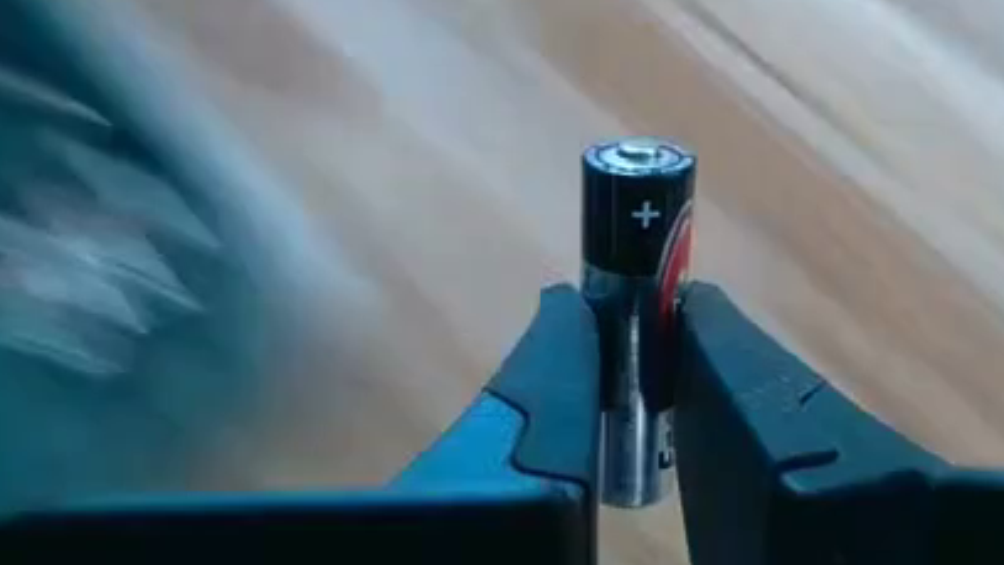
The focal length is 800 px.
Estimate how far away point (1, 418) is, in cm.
21.5
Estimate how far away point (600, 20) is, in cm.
25.8
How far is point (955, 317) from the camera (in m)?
0.217
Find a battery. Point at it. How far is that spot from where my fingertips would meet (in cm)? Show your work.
Where the fingertips would meet: at (631, 322), depth ~ 10.9 cm
Battery: at (635, 169), depth ~ 9.0 cm
Forward = object depth - fingertip depth = 9.0 - 10.9 = -1.9 cm
Right of the fingertips ~ -0.1 cm
Down from the fingertips ~ -2.0 cm
Total distance = sqrt(forward**2 + right**2 + down**2) = sqrt((-1.9)**2 + (-0.1)**2 + (-2.0)**2) = 2.8 cm
